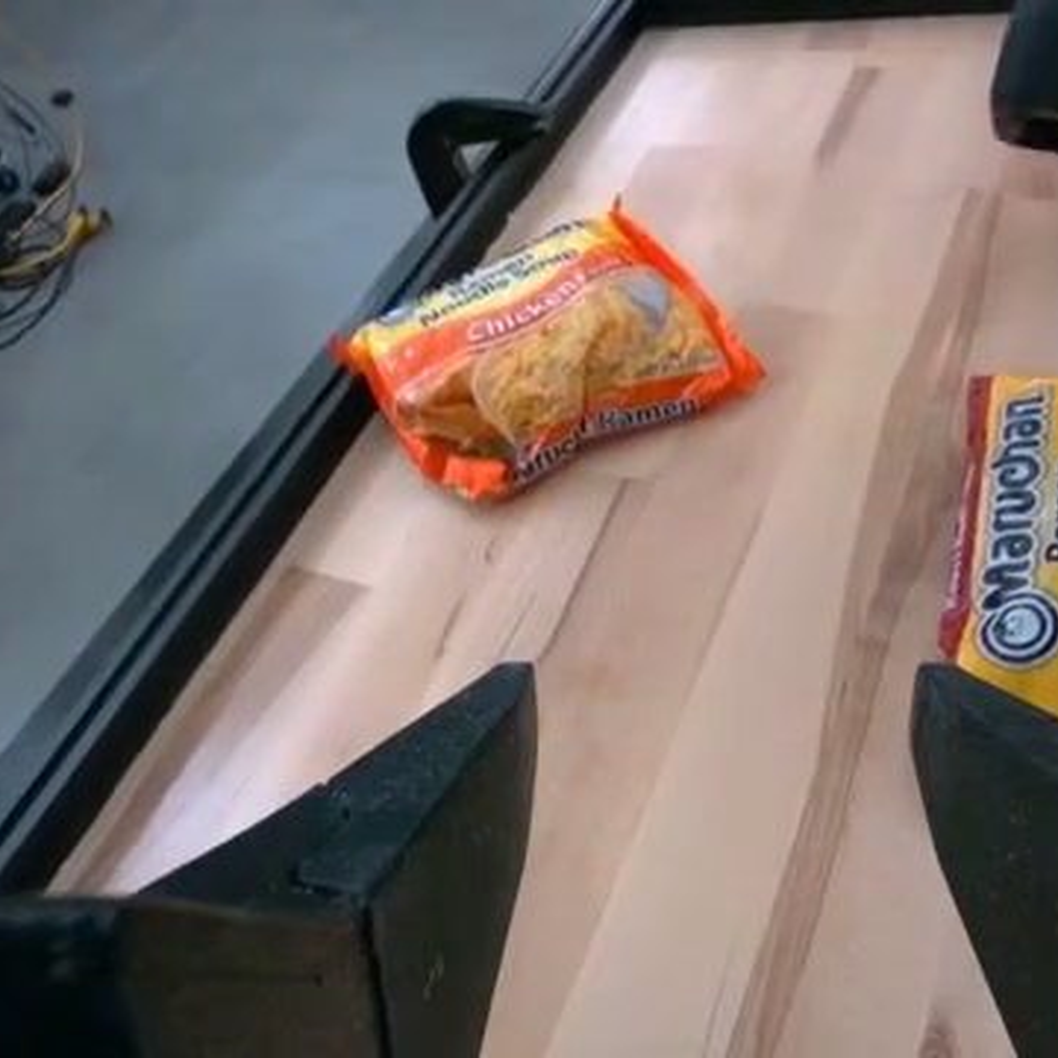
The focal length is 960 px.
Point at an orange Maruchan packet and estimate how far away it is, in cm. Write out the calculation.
Pixel: (568, 348)
Edges: (401, 434), (698, 285)
Size in pixels = sqrt((698 - 401)**2 + (434 - 285)**2) = 332 px
Physical size ~ 12.9 cm
Depth = focal length * physical size / size in pixels = 960 * 12.9 / 332 = 37.3 cm
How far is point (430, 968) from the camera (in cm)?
7.0
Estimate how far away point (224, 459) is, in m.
1.755
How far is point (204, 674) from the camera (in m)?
0.346
